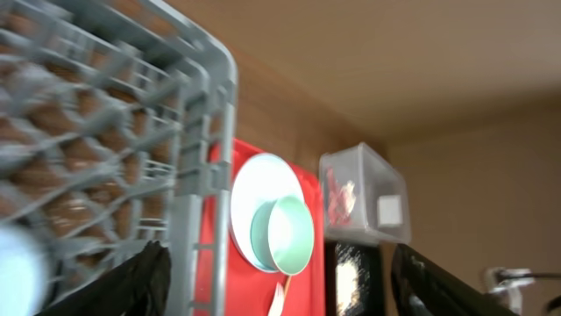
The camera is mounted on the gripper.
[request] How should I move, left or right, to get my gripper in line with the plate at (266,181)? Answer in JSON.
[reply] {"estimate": "left"}
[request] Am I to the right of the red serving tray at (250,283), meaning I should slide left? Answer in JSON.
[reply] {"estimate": true}
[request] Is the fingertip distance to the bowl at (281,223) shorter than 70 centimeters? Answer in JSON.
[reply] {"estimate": true}
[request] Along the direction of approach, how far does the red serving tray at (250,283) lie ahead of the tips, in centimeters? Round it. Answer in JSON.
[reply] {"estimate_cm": 22}
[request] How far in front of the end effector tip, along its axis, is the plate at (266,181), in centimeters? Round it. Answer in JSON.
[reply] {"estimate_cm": 34}
